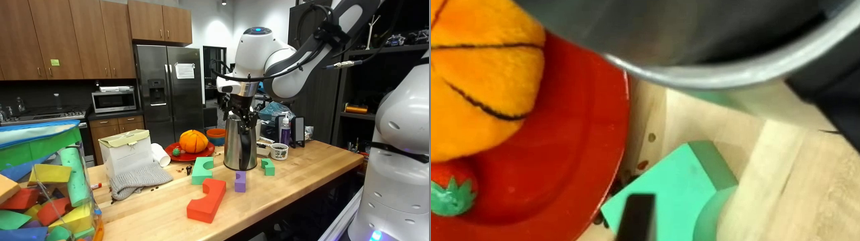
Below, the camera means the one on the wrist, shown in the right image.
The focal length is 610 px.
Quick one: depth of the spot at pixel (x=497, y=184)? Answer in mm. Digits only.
468
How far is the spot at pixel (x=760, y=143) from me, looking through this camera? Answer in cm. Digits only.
37.1
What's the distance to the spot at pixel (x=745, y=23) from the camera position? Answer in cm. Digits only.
14.5
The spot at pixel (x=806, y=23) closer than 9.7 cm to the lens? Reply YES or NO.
NO.
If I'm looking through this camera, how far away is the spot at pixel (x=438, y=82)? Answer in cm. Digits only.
37.6
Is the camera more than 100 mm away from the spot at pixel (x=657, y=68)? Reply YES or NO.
YES.
